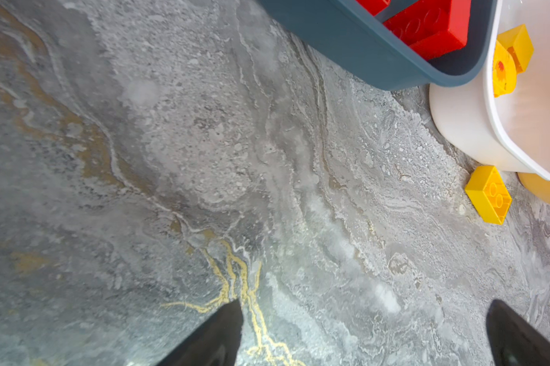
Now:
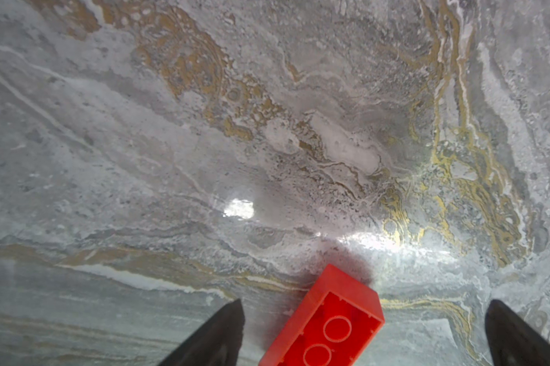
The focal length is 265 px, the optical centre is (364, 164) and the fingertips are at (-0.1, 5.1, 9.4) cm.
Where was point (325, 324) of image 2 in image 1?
out of view
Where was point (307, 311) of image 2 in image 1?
out of view
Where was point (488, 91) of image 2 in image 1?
[279, 306]
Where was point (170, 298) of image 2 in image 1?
out of view
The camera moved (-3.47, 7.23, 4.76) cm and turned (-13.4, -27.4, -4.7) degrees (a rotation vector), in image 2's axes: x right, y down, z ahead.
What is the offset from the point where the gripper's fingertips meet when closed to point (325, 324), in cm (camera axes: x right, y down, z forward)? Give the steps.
Same point in image 1: out of view, so can't triangulate
Estimated depth ≈ 11.7 cm
Right of the camera ≈ -1.7 cm
Down from the camera ≈ 6.7 cm
From the fingertips = (right, down, depth) − fingertips = (-1.7, 6.7, 11.7) − (-0.1, 5.1, 9.4) = (-1.6, 1.6, 2.3) cm
Between the fingers? no
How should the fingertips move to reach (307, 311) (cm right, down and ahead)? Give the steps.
Same point in image 1: out of view, so can't triangulate
Estimated depth ≈ 11.8 cm
Right of the camera ≈ -2.5 cm
Down from the camera ≈ 6.2 cm
From the fingertips = (right, down, depth) − fingertips = (-2.5, 6.2, 11.8) − (-0.1, 5.1, 9.4) = (-2.4, 1.1, 2.4) cm
Between the fingers? no
